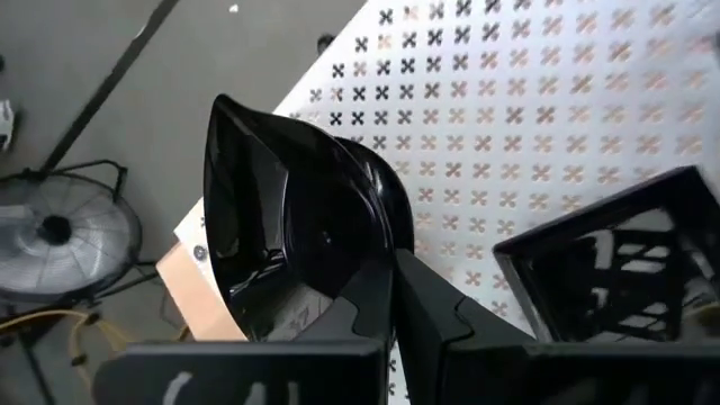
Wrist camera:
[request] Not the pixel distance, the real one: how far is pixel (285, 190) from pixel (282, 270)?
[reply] It comes to 3.2 cm.
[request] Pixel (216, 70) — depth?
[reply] The depth is 144.1 cm.
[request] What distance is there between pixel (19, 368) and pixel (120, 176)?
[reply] That's roughly 135.4 cm.
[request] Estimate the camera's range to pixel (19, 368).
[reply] Roughly 200.4 cm.
